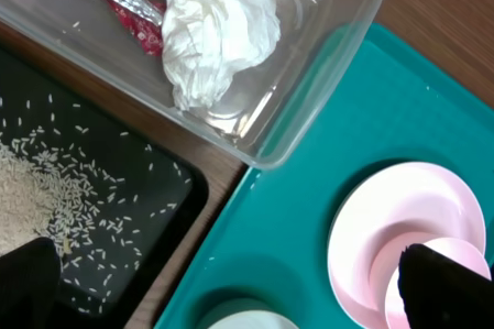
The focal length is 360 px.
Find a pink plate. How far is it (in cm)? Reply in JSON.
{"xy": [414, 197], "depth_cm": 38.5}
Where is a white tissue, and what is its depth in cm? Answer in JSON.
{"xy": [221, 32], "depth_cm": 29.6}
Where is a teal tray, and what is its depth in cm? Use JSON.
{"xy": [399, 116], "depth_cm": 38.5}
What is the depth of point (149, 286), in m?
0.341
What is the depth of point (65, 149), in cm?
32.1
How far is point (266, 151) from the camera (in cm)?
33.8
